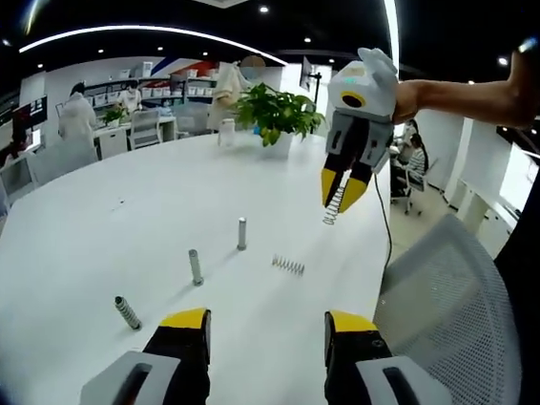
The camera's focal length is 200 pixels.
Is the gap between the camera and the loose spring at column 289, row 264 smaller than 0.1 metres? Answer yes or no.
No.
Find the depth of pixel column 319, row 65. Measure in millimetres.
5005 millimetres.
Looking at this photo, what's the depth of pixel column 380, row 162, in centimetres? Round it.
21 centimetres.
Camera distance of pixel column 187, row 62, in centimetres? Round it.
466 centimetres.
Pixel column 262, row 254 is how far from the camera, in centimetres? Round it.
33 centimetres.
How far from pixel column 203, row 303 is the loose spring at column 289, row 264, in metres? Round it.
0.15 metres.
